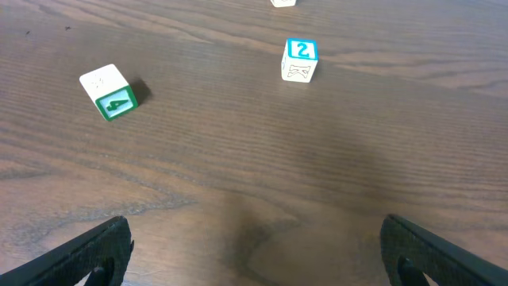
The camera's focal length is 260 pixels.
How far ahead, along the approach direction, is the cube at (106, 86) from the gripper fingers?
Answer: 134 mm
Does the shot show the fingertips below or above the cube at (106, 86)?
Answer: below
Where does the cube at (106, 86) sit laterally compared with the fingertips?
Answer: 118 mm to the left
